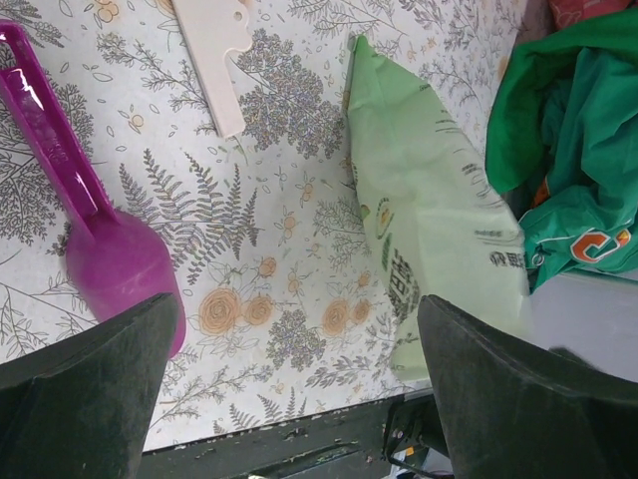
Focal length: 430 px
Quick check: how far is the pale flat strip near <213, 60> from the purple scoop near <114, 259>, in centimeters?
Approx. 15.1 centimetres
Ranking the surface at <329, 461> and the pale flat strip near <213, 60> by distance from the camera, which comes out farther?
The surface at <329, 461>
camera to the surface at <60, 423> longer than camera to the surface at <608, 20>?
Nope
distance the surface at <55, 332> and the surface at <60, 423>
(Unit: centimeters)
Approx. 22.4 centimetres
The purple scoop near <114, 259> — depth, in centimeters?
Approx. 24.3 centimetres
